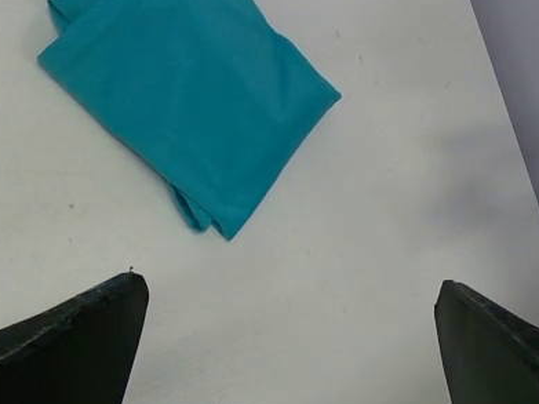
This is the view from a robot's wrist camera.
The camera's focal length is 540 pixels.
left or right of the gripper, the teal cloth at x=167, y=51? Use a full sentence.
To center on the teal cloth, the arm must translate left.
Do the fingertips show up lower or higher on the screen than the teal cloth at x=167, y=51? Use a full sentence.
In the photo, the fingertips appear lower than the teal cloth at x=167, y=51.
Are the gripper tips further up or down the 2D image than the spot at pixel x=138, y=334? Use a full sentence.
In the 2D image, the gripper tips appear further up.
